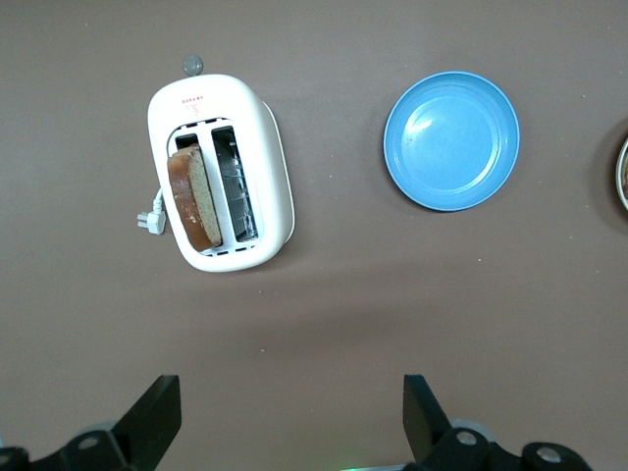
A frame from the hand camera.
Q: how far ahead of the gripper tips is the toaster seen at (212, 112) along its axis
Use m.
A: 0.265 meters in the pointing direction.
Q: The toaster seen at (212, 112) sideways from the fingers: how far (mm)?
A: Best guess: 104 millimeters to the left.
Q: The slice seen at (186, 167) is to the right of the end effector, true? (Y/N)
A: N
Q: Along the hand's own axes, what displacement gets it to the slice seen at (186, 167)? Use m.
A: Shift 0.115 meters to the left, 0.114 meters up and 0.212 meters forward.
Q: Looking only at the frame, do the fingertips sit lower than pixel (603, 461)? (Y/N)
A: N.
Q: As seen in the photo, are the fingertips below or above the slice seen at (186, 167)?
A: In the photo, the fingertips are below the slice seen at (186, 167).
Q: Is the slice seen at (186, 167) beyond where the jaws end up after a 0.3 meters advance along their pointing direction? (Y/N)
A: N
